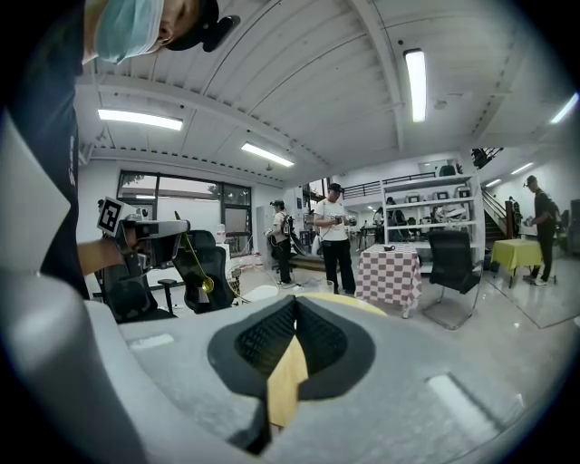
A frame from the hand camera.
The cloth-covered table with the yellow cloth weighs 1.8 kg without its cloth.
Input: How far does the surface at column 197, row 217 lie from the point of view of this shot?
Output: Estimated at 10.9 feet.
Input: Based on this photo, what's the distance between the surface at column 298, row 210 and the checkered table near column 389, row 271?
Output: The distance is about 14.9 feet.
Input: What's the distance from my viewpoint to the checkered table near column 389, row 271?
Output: The depth is 4.3 feet.
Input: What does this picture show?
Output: A wide-angle view from a gripper shows a bright white workshop-like room with several people, black chairs, shelves and cloth-covered tables.
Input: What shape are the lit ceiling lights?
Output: The ceiling lights are long, narrow rectangles.
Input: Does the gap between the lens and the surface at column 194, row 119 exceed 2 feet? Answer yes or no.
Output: yes
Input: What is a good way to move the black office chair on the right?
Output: Hold it by the frame and lift
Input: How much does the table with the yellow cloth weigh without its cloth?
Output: It weighs 1.8 kg without its cloth.
